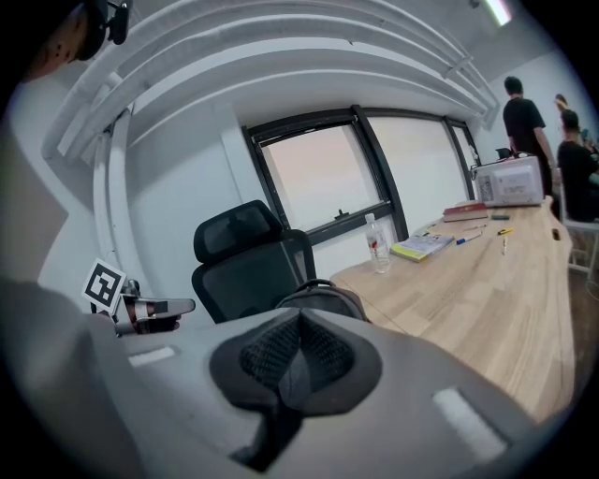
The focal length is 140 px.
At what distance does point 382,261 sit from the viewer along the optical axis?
491 millimetres

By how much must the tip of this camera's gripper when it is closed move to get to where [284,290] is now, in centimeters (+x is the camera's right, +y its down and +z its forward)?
(-5.4, 15.3, 43.9)

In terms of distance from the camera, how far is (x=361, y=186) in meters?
1.032

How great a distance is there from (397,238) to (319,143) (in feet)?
3.313

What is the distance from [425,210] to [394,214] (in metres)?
0.479

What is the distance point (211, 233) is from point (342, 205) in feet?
2.861

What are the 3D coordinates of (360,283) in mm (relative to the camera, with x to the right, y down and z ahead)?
(231, 168, 505)

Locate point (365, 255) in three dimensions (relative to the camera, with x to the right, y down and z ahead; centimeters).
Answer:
(51.0, 13.2, 104.8)

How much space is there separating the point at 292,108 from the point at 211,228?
38.83 inches

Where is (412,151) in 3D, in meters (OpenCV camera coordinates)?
(1.137, -0.896, 1.075)

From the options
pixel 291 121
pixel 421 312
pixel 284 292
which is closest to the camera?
pixel 421 312

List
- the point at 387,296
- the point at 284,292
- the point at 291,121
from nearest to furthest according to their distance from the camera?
the point at 387,296, the point at 284,292, the point at 291,121

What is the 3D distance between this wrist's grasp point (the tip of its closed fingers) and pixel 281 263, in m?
0.462

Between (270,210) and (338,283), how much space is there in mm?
406

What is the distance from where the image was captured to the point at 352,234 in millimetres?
1021

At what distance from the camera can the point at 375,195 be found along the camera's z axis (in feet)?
3.463

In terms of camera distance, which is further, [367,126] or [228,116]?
[367,126]

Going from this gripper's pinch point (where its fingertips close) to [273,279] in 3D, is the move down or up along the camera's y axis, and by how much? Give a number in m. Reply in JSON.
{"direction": "down", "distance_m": 0.107}

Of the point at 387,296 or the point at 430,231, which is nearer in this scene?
the point at 387,296

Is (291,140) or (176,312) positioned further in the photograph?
(291,140)

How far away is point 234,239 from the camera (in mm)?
539

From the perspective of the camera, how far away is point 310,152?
949 mm

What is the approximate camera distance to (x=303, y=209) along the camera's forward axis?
3.236 ft

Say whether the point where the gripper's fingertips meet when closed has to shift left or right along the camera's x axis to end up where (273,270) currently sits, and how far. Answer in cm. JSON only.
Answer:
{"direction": "left", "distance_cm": 9.9}

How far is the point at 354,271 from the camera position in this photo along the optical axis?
610mm

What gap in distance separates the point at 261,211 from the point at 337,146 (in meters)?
0.877

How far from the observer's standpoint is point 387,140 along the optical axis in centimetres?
103.2
